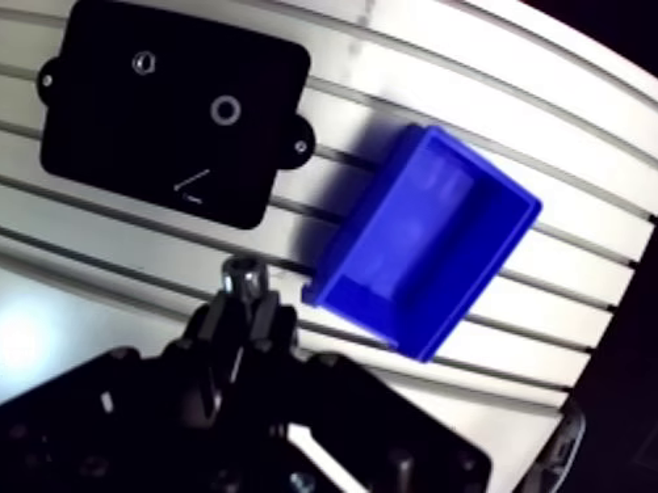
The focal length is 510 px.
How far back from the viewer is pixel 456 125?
38.9cm

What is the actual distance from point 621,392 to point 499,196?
1.692 metres

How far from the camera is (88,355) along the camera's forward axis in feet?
1.451

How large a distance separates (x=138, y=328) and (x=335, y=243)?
0.194 metres

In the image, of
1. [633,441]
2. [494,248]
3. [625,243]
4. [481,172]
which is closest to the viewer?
[494,248]

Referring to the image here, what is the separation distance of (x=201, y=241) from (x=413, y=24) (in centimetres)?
24.8

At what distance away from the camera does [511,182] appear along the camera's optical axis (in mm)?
331

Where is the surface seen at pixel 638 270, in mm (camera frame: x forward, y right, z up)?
(1440, 1027, -75)

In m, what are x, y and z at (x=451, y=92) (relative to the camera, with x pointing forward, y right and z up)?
(0.379, 0.096, 0.123)

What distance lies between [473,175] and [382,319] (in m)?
0.141

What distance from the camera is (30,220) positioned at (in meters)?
0.401

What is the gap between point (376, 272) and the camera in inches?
16.74

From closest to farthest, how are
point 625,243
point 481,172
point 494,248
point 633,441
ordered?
point 494,248 → point 481,172 → point 625,243 → point 633,441

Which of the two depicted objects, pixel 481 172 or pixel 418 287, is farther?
pixel 418 287

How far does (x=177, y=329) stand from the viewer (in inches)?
16.87

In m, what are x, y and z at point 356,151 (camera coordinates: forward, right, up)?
(0.393, 0.022, 0.075)

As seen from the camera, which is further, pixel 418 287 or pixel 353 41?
pixel 418 287

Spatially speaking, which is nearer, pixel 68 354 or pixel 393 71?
pixel 393 71

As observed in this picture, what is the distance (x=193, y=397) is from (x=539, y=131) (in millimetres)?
367

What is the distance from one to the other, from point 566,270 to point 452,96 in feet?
0.640

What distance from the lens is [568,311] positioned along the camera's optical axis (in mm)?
446

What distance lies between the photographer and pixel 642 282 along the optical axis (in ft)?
4.792

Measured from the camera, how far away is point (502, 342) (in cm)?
45.5
